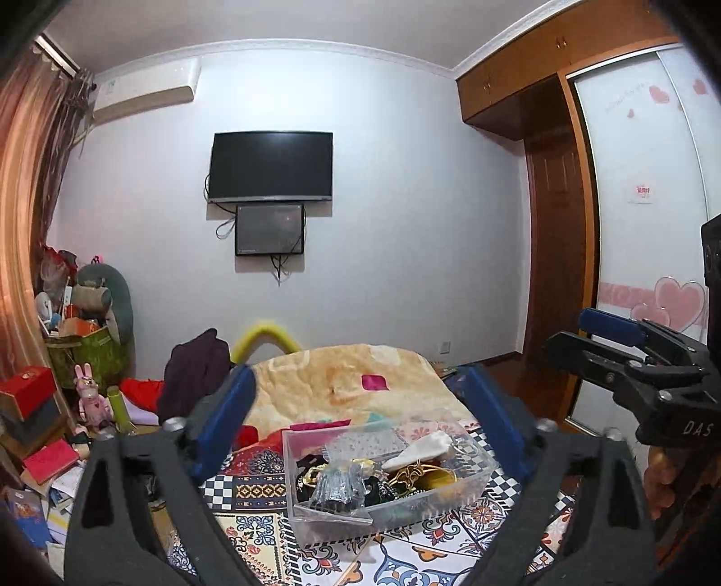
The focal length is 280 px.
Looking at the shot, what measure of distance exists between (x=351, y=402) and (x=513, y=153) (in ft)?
8.115

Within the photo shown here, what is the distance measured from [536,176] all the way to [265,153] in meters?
2.156

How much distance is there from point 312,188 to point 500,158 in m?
1.661

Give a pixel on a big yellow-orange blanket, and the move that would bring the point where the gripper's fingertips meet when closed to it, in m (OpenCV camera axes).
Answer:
(342,383), offset (-0.059, 0.264, 0.728)

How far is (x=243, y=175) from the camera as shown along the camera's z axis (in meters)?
1.381

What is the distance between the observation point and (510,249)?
2114mm

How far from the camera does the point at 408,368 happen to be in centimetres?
97.7

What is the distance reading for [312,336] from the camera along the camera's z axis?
1.702m

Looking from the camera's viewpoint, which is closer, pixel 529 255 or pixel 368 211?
pixel 368 211

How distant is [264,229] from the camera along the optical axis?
1.461 meters

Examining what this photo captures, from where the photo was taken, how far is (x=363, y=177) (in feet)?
5.460

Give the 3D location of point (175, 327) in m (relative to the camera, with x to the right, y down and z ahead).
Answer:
(-1.144, 0.223, 1.421)

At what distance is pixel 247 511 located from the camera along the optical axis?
0.858 ft

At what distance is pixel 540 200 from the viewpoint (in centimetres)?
192.3

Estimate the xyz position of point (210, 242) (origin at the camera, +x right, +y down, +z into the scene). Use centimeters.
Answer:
(-88.4, -28.5, 144.0)

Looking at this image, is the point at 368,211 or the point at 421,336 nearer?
the point at 368,211

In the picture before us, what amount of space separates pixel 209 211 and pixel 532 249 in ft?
8.170
